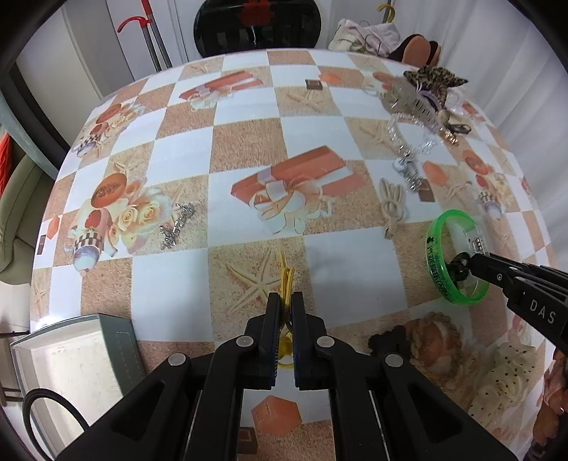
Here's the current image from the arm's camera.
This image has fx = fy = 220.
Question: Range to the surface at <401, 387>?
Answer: 1.9 inches

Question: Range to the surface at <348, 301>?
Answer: 5.3 inches

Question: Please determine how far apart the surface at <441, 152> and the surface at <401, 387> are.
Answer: 9.8 inches

